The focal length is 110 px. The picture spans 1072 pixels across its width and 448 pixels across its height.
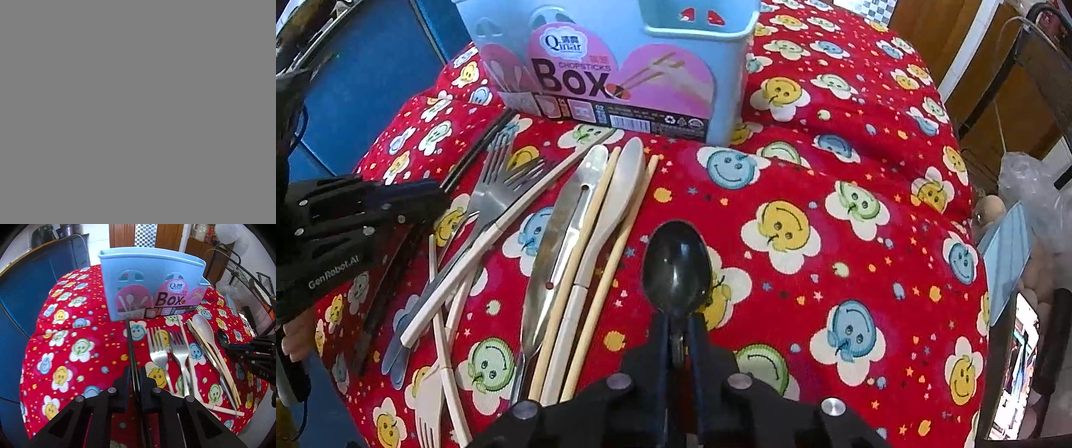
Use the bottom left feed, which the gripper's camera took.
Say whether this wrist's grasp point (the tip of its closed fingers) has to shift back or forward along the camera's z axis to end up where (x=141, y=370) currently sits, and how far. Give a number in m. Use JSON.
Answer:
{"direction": "back", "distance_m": 0.021}

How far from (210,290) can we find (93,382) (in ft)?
1.316

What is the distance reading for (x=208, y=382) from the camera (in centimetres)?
12.1

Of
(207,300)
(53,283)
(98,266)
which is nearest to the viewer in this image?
(207,300)

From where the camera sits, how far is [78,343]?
0.145m

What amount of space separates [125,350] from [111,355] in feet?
0.065

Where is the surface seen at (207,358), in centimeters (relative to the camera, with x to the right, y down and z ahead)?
(11.4, 2.6, 14.1)

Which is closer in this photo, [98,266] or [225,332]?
[225,332]

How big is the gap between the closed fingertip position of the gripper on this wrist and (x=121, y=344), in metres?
0.041

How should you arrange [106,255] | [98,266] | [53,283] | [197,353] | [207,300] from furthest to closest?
[53,283]
[98,266]
[207,300]
[197,353]
[106,255]

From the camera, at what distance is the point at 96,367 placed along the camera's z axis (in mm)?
130

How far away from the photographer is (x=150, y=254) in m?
0.088

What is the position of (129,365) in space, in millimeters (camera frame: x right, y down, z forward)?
(-7, 28, 126)

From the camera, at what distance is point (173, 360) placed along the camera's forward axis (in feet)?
0.459

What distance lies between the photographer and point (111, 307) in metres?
0.150

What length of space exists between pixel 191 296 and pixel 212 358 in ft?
0.365

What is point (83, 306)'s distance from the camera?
19.4 centimetres

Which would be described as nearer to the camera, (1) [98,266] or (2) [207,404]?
(2) [207,404]

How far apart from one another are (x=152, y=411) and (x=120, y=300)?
0.133 metres

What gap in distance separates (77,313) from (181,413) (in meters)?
0.228

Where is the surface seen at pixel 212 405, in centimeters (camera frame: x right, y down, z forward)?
(11.0, 9.1, 10.2)

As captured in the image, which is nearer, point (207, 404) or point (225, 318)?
point (207, 404)

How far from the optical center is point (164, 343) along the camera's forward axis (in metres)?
0.153

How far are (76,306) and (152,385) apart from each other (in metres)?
0.204

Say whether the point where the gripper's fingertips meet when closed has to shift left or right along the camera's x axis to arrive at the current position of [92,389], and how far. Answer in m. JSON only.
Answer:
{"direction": "left", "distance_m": 0.053}

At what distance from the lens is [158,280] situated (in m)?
0.120

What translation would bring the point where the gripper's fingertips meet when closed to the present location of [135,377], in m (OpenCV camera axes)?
(0.000, 0.004, -0.018)
